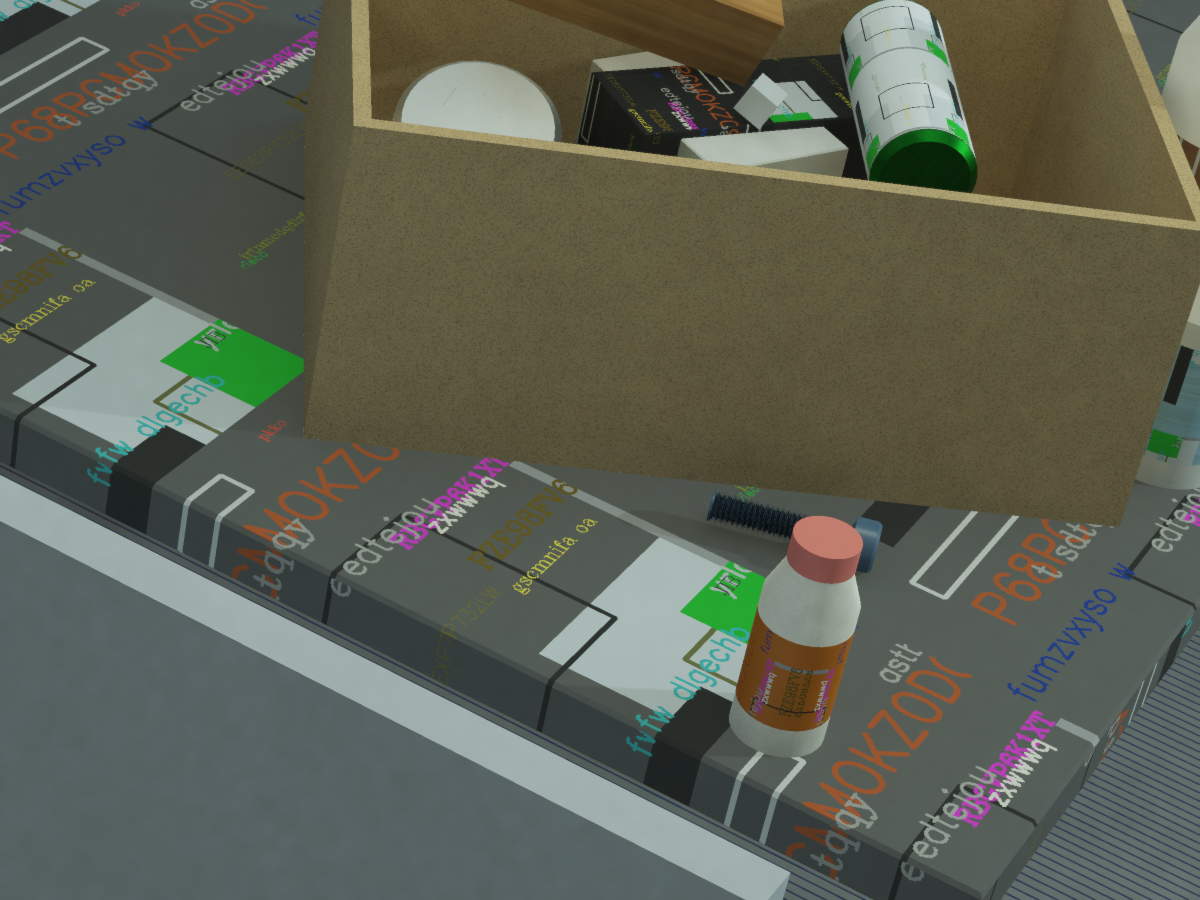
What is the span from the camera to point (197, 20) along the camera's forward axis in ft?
6.290

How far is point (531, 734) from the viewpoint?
2.497 m

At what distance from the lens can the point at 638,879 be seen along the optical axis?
1.031 m

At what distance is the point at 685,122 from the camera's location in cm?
170.7

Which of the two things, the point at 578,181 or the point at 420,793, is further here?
the point at 578,181

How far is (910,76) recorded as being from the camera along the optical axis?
168.3 cm

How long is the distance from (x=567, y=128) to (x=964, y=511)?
0.345m

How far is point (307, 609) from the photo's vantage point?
1540mm

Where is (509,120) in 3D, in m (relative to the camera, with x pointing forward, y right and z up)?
(1.711, -0.045, 0.165)

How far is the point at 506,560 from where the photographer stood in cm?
155.5

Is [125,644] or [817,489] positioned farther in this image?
[817,489]

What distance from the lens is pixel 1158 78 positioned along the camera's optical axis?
6.813ft

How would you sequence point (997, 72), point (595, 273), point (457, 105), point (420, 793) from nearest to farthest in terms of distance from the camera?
point (420, 793), point (595, 273), point (457, 105), point (997, 72)

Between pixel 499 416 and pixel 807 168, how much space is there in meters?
0.227

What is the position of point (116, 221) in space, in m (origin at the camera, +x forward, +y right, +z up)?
(1.730, -0.245, 0.116)

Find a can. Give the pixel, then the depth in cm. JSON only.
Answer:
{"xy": [906, 98], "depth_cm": 166.8}

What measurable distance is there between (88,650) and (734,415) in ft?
1.851

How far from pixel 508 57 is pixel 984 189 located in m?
0.278
